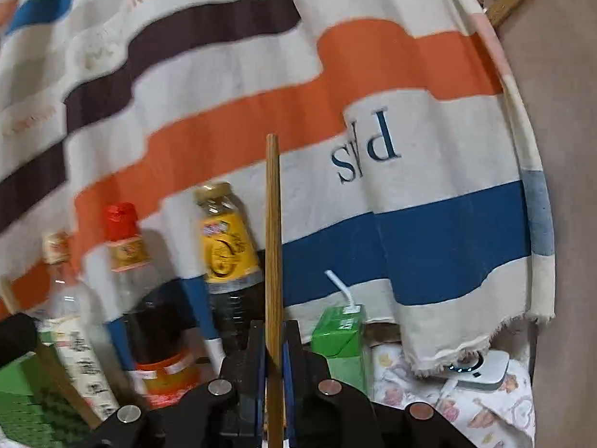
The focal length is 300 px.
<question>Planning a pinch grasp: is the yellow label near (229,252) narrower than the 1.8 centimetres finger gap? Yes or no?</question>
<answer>no</answer>
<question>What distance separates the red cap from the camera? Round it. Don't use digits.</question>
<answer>twenty-six centimetres</answer>
